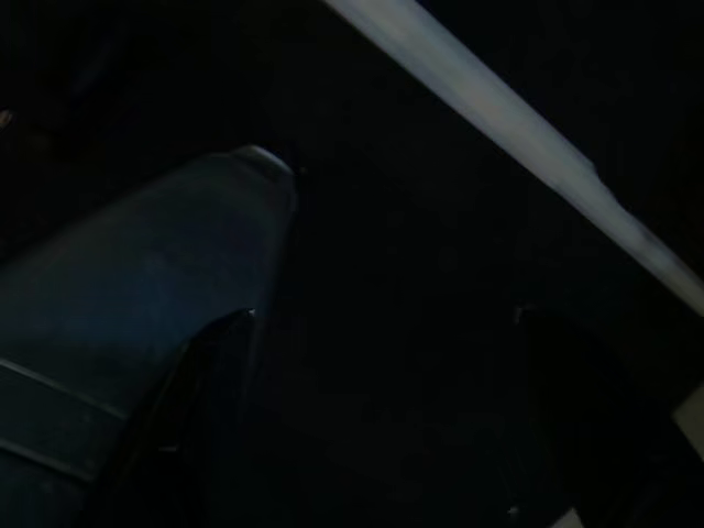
> What's the distance between pixel <200, 373> and pixel <195, 341> in inches?
About 0.4 inches
> What's the distance between pixel <85, 397> and pixel <207, 343> in inches?
About 1.1 inches
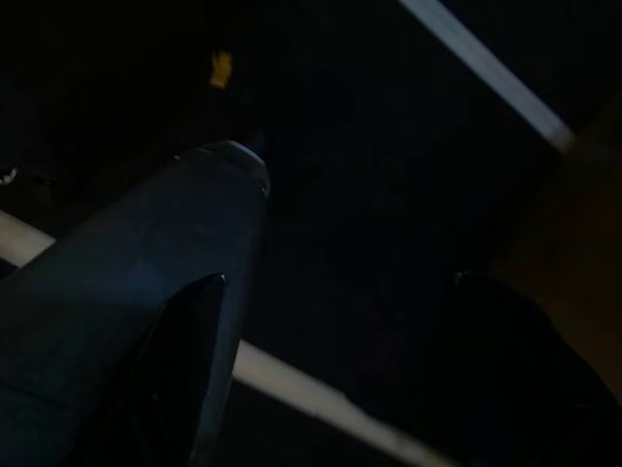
> What's the distance between pixel <210, 56> and pixel <490, 120> in inches?
About 16.4 inches
> What's the distance between pixel <523, 97> and pixel <504, 142> in inches?
About 2.8 inches
